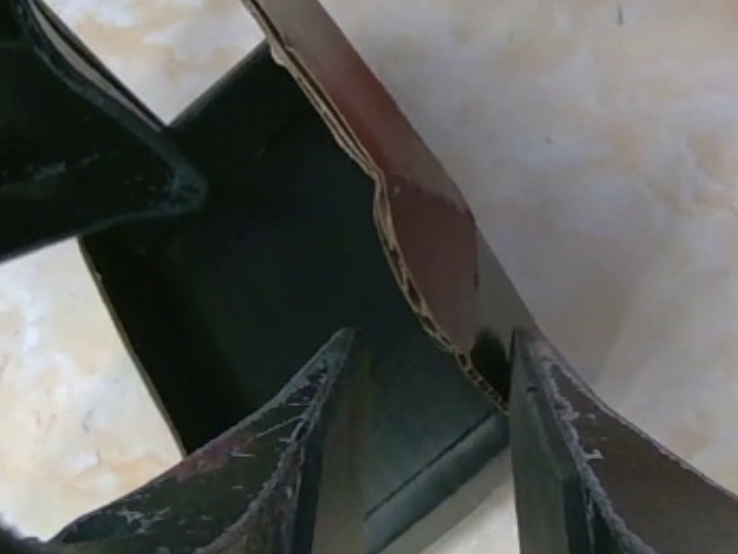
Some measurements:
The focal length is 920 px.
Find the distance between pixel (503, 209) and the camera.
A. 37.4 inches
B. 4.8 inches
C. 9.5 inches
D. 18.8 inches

C

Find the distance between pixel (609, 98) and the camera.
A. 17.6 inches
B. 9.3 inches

B

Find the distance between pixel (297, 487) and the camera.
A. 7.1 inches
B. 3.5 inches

B

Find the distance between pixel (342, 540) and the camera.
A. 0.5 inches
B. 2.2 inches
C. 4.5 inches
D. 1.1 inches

C

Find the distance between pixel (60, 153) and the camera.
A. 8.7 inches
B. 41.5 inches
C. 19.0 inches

A

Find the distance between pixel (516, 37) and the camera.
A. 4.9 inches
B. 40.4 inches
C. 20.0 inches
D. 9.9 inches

D

